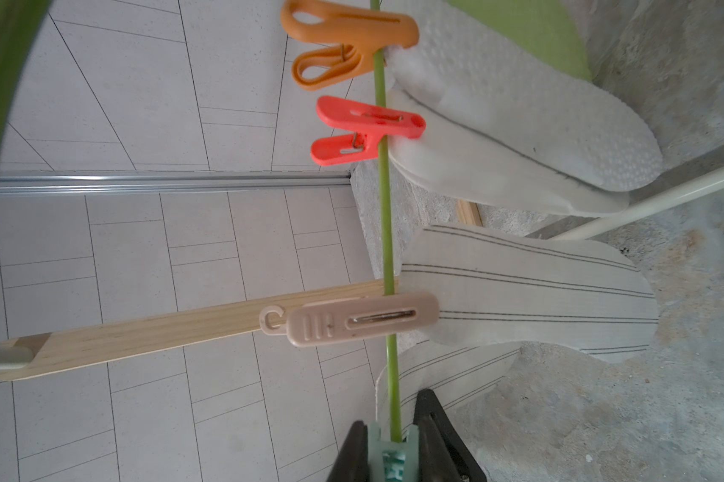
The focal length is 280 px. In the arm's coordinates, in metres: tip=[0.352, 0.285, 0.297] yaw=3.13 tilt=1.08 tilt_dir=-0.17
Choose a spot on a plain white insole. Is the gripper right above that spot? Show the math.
Plain white insole: at (479, 167)
Spot straight below the gripper: (710, 284)
Error right in the image: about -0.044 m
Error up in the image: about 0.078 m
Image right, in the arm's axes = (cos(yaw), sin(yaw)) = (cos(3.13), sin(3.13)) = (-1.000, 0.012)
Image up, in the arm's axes = (-sin(yaw), cos(yaw)) = (-0.012, -1.000)
Move = error right * image right + error up * image up = -0.044 * (-1.000, 0.012) + 0.078 * (-0.012, -1.000) = (0.043, -0.079) m
Goal = tip + move = (0.352, 0.285) + (0.043, -0.079) = (0.395, 0.206) m
Distance to move = sqrt(0.043^2 + (-0.079)^2) = 0.090 m
Lined up (within 0.02 m)? 0.090 >= 0.02, so no
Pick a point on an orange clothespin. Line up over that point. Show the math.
Orange clothespin: at (347, 39)
Spot straight below the gripper: (710, 284)
Error right in the image: about -0.061 m
Error up in the image: about 0.124 m
Image right, in the arm's axes = (cos(yaw), sin(yaw)) = (cos(3.13), sin(3.13)) = (-1.000, 0.012)
Image up, in the arm's axes = (-sin(yaw), cos(yaw)) = (-0.012, -1.000)
Move = error right * image right + error up * image up = -0.061 * (-1.000, 0.012) + 0.124 * (-0.012, -1.000) = (0.060, -0.125) m
Goal = tip + move = (0.352, 0.285) + (0.060, -0.125) = (0.412, 0.160) m
Distance to move = sqrt(0.060^2 + (-0.125)^2) = 0.139 m
Lined up before the move (within 0.02 m)? 0.139 >= 0.02, so no
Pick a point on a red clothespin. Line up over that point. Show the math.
Red clothespin: at (369, 130)
Spot straight below the gripper: (710, 284)
Error right in the image: about -0.047 m
Error up in the image: about 0.091 m
Image right, in the arm's axes = (cos(yaw), sin(yaw)) = (cos(3.13), sin(3.13)) = (-1.000, 0.012)
Image up, in the arm's axes = (-sin(yaw), cos(yaw)) = (-0.012, -1.000)
Move = error right * image right + error up * image up = -0.047 * (-1.000, 0.012) + 0.091 * (-0.012, -1.000) = (0.046, -0.092) m
Goal = tip + move = (0.352, 0.285) + (0.046, -0.092) = (0.398, 0.193) m
Distance to move = sqrt(0.046^2 + (-0.092)^2) = 0.103 m
Lined up before the move (within 0.02 m)? 0.103 >= 0.02, so no
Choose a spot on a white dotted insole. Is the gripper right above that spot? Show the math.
White dotted insole: at (523, 88)
Spot straight below the gripper: (710, 284)
Error right in the image: about -0.045 m
Error up in the image: about 0.113 m
Image right, in the arm's axes = (cos(yaw), sin(yaw)) = (cos(3.13), sin(3.13)) = (-1.000, 0.012)
Image up, in the arm's axes = (-sin(yaw), cos(yaw)) = (-0.012, -1.000)
Move = error right * image right + error up * image up = -0.045 * (-1.000, 0.012) + 0.113 * (-0.012, -1.000) = (0.044, -0.114) m
Goal = tip + move = (0.352, 0.285) + (0.044, -0.114) = (0.396, 0.171) m
Distance to move = sqrt(0.044^2 + (-0.114)^2) = 0.122 m
Lined up (within 0.02 m)? 0.122 >= 0.02, so no
